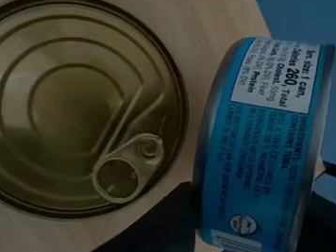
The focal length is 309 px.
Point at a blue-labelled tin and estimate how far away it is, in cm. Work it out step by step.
Position in the image: (260, 133)
Edge pixels: (200, 131), (316, 158)
Span in pixels = sqrt((316 - 200)**2 + (158 - 131)**2) = 119 px
Actual span ~ 3.3 cm
Depth = focal length * actual span / span in pixels = 309 * 3.3 / 119 = 8.6 cm
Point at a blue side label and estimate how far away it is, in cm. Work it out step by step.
Position in the image: (249, 189)
Edge pixels: (208, 141), (307, 155)
Span in pixels = sqrt((307 - 208)**2 + (155 - 141)**2) = 100 px
Actual span ~ 2.7 cm
Depth = focal length * actual span / span in pixels = 309 * 2.7 / 100 = 8.3 cm
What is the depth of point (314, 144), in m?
0.082
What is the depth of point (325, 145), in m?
0.267
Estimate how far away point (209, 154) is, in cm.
8.8
